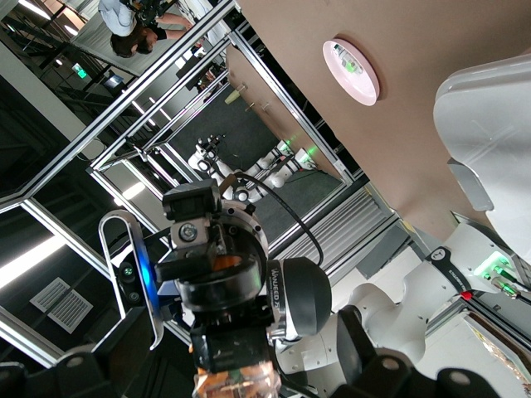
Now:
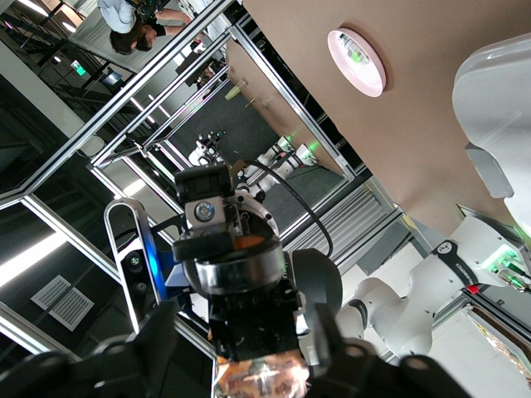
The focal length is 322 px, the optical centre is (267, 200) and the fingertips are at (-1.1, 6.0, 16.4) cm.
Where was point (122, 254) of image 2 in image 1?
[115, 265]
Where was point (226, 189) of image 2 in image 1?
[210, 209]
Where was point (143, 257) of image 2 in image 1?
[135, 268]
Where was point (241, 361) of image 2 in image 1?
[218, 373]
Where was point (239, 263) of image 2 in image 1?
[216, 283]
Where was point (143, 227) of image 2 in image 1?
[136, 238]
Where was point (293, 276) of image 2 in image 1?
[283, 285]
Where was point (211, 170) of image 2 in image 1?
[196, 192]
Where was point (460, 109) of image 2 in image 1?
[441, 127]
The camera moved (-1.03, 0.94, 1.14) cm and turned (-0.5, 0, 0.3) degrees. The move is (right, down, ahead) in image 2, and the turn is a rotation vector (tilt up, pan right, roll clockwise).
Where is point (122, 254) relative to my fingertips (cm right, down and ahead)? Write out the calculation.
Match in image 1: (115, 265)
Lens distortion: small
Corrected for the turn = (115, 265) rotated by (0.5, 0, -0.3) degrees = (116, 263)
Disparity in y = 263 − 254 = 9 px, too small to triangulate
Depth by eye ≈ 30.9 cm
Right of the camera = (x − centre x) × depth / focal length = (122 − 267) × 30.9 / 322 = -13.9 cm
Down from the camera = (y − centre y) × depth / focal length = (254 − 200) × 30.9 / 322 = 5.2 cm
Offset = (right, down, depth) − fingertips = (-13.9, 5.2, 30.9) − (-1.1, 6.0, 16.4) = (-12.8, -0.8, 14.5) cm
Between the fingers? no
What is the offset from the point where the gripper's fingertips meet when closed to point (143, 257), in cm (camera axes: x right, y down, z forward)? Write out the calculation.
Match in image 1: (135, 268)
Lens distortion: small
Corrected for the turn = (135, 268) rotated by (0.5, 0, -0.3) degrees = (136, 266)
Disparity in y = 266 − 257 = 9 px, too small to triangulate
Depth by eye ≈ 30.8 cm
Right of the camera = (x − centre x) × depth / focal length = (143 − 267) × 30.8 / 322 = -11.9 cm
Down from the camera = (y − centre y) × depth / focal length = (257 − 200) × 30.8 / 322 = 5.5 cm
Offset = (right, down, depth) − fingertips = (-11.9, 5.5, 30.8) − (-1.1, 6.0, 16.4) = (-10.8, -0.5, 14.4) cm
Between the fingers? no
